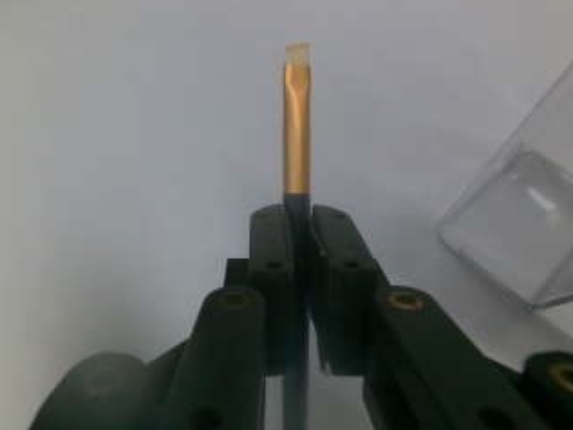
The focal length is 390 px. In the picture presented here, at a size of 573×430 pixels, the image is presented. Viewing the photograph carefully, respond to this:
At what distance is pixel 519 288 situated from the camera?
14.5cm

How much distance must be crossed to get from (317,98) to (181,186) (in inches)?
2.91

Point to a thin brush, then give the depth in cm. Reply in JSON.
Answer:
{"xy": [297, 134], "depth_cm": 8.8}

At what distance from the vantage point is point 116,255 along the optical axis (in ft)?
0.52

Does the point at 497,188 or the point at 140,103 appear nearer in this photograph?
the point at 497,188

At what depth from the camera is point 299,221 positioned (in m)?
0.09

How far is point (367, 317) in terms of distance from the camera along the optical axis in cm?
7.4

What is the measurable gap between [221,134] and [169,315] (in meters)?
0.08

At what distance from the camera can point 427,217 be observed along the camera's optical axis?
15.8 centimetres

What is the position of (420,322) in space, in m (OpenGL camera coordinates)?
(0.021, -0.017, -0.064)

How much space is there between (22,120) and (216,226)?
116mm

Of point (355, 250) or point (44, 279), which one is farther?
point (44, 279)

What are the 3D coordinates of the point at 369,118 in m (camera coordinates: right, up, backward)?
(0.037, 0.043, -0.177)

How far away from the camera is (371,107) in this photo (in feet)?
0.59

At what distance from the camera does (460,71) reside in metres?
0.18

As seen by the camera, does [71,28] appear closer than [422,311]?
No

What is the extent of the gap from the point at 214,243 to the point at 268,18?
123mm

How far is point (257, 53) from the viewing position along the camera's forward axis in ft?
0.64
